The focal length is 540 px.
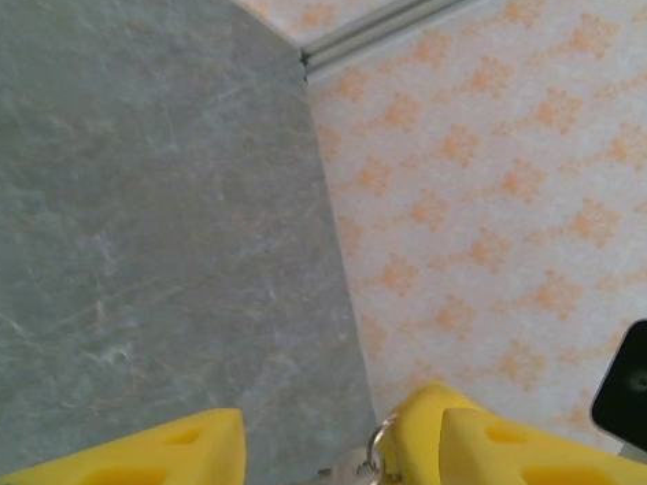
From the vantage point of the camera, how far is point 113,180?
0.371 meters

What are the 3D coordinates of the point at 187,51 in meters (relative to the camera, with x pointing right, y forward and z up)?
(-0.124, 0.491, 0.175)

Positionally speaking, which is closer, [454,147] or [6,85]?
[6,85]

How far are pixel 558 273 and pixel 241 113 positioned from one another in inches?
15.87

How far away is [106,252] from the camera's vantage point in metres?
0.350

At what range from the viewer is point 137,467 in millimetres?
72

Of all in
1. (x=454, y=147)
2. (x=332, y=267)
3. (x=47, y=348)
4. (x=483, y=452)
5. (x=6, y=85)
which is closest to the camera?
(x=483, y=452)

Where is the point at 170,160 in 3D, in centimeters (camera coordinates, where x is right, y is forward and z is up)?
(-12.1, 42.9, 6.5)

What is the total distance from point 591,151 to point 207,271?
0.465m

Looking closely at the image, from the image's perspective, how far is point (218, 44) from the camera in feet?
1.782

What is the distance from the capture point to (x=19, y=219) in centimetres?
30.3

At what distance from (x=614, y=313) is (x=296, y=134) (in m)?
0.417

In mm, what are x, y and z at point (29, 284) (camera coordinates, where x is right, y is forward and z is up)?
(-162, 298, -23)

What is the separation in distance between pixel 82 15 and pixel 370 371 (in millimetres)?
532

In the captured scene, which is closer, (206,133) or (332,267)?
(206,133)

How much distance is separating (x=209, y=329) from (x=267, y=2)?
0.444m

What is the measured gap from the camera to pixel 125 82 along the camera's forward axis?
0.407 meters

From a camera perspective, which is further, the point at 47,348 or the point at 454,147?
the point at 454,147

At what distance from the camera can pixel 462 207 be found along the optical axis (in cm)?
68.5

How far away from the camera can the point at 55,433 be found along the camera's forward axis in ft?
0.945

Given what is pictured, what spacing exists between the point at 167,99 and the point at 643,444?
0.406 meters

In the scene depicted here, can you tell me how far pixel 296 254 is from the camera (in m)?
0.565

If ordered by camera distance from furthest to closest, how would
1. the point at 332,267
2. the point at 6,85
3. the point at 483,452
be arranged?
the point at 332,267 → the point at 6,85 → the point at 483,452
